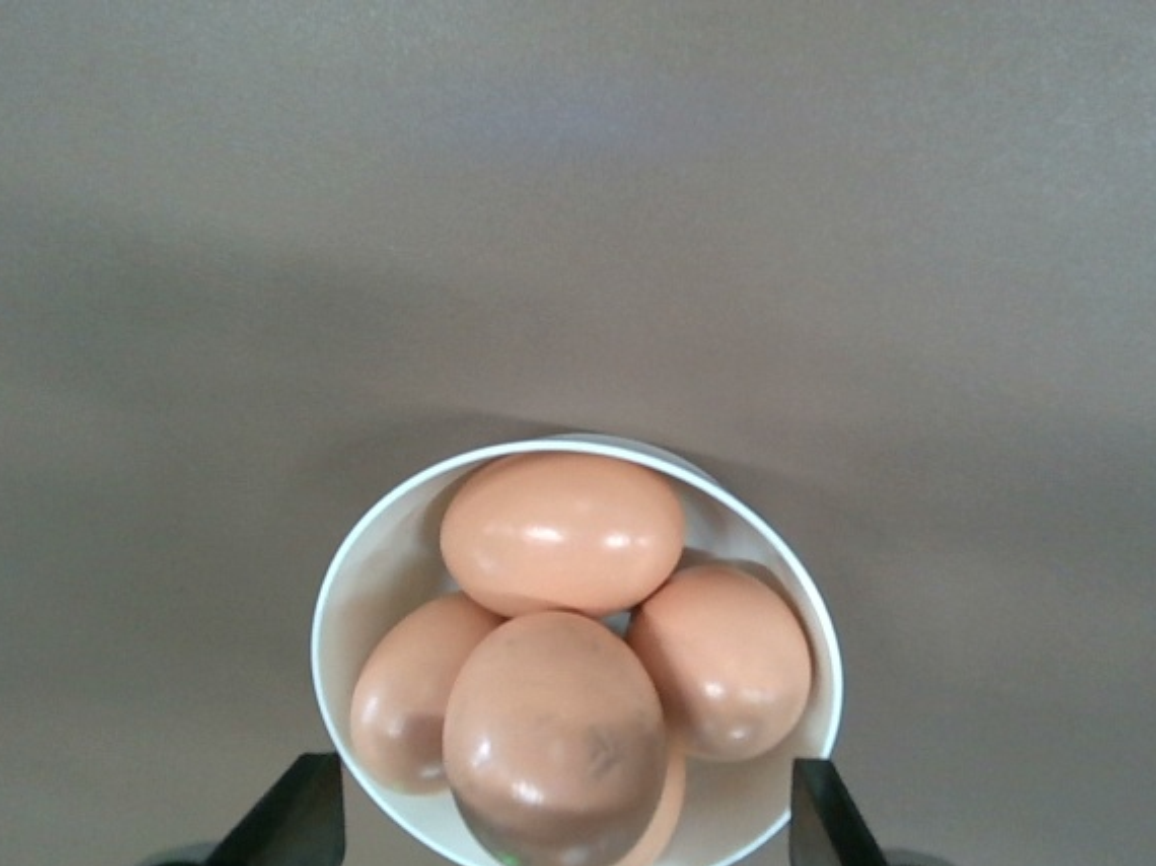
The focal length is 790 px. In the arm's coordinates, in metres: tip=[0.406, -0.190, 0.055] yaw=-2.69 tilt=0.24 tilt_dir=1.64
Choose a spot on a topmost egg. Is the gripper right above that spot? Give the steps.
Topmost egg: at (554, 739)
Spot straight below the gripper: (573, 775)
Offset right in the image ≈ -0.002 m
Offset up in the image ≈ 0.017 m
Image right, in the arm's axes = (cos(yaw), sin(yaw)) = (cos(-2.69), sin(-2.69)) = (-0.900, -0.436)
Image up, in the arm's axes = (-sin(yaw), cos(yaw)) = (0.436, -0.900)
Move = offset right × image right + offset up × image up = -0.002 × (-0.900, -0.436) + 0.017 × (0.436, -0.900) = (0.009, -0.014) m
New position = tip + move = (0.406, -0.190) + (0.009, -0.014) = (0.415, -0.204) m
Length of the move = √(0.009² + (-0.014)²) = 0.017 m
Lined up (within 0.02 m)? 0.017 < 0.02, so yes
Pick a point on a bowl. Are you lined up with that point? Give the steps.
Bowl: at (357, 609)
Spot straight below the gripper: (573, 775)
Offset right in the image ≈ -0.054 m
Offset up in the image ≈ 0.023 m
Image right, in the arm's axes = (cos(yaw), sin(yaw)) = (cos(-2.69), sin(-2.69)) = (-0.900, -0.436)
Image up, in the arm's axes = (-sin(yaw), cos(yaw)) = (0.436, -0.900)
Move = offset right × image right + offset up × image up = -0.054 × (-0.900, -0.436) + 0.023 × (0.436, -0.900) = (0.059, 0.003) m
New position = tip + move = (0.406, -0.190) + (0.059, 0.003) = (0.465, -0.187) m
Length of the move = √(0.059² + 0.003²) = 0.059 m
Lined up (within 0.02 m)? 0.059 ≥ 0.02, so no
